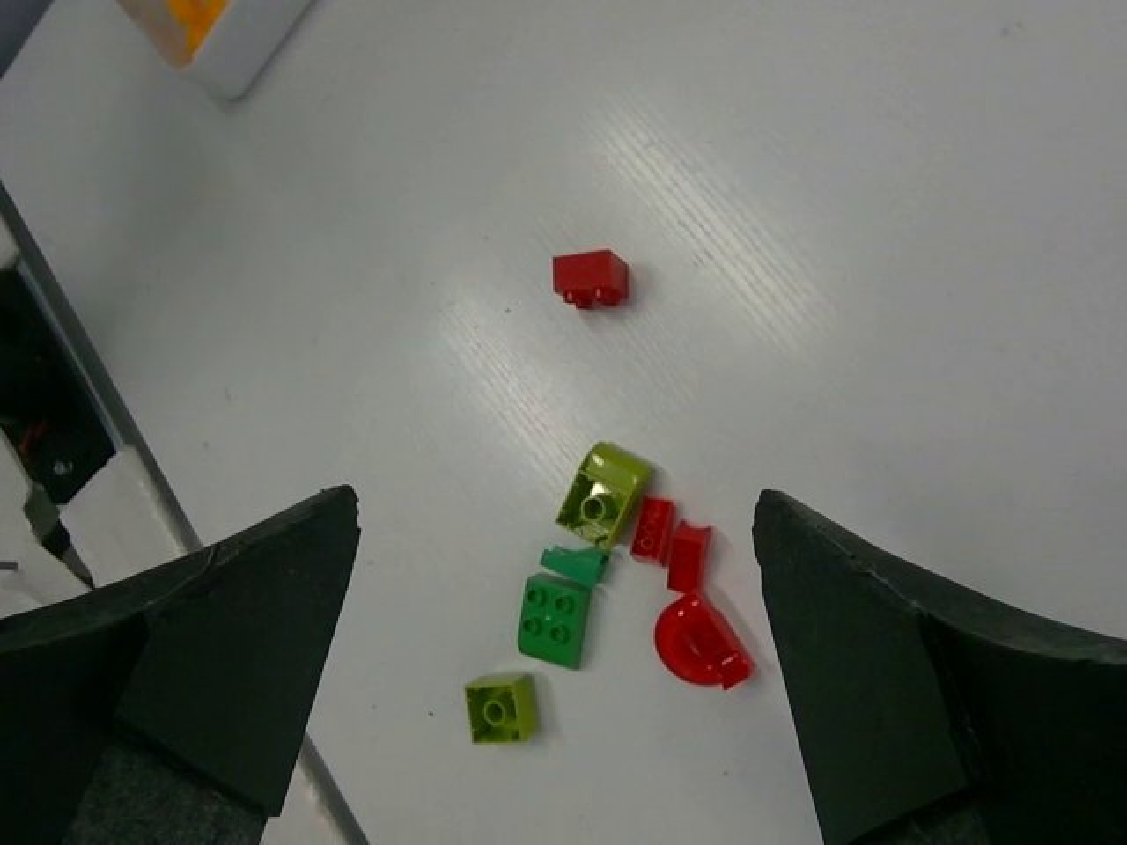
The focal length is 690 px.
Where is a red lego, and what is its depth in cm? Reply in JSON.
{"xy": [589, 280], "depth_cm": 35.3}
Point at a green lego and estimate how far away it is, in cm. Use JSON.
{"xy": [553, 615], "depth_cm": 36.6}
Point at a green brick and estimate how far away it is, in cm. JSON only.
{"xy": [499, 699], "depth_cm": 37.3}
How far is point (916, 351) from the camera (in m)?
0.325
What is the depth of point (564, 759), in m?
0.380
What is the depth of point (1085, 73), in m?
0.305
